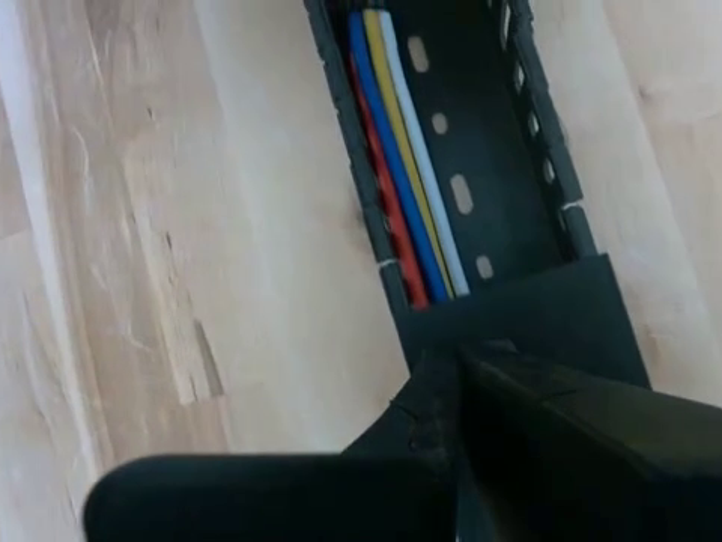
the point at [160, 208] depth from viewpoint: 18.8 cm
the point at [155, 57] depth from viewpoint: 19.1 cm
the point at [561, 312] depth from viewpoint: 10.6 cm
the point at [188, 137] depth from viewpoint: 18.6 cm
